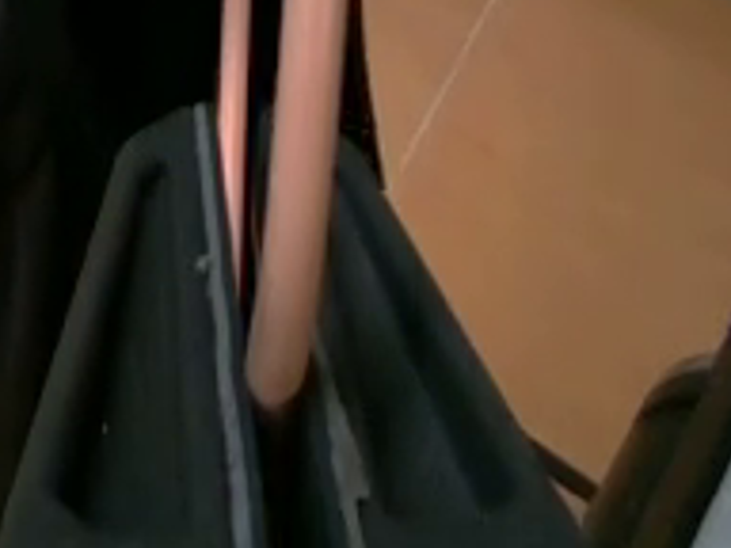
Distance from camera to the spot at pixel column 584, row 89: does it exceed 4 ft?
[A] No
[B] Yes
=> B
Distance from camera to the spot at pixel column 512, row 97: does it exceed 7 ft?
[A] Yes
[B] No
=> B
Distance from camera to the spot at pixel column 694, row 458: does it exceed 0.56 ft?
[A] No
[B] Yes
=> B
